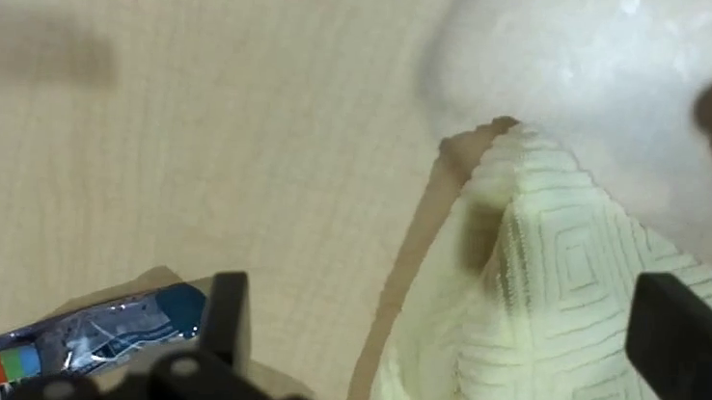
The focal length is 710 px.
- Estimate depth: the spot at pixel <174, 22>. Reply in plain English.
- The camera is 344 millimetres from the spot at pixel <174, 22>.
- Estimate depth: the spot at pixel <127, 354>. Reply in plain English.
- The camera is 382 millimetres from the spot at pixel <127, 354>.
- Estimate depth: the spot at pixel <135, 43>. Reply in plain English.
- The camera is 344 millimetres from the spot at pixel <135, 43>.
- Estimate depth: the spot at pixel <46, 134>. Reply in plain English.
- The camera is 350 millimetres from the spot at pixel <46, 134>.
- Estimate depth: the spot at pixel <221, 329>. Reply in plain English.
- The camera is 128 millimetres from the spot at pixel <221, 329>.
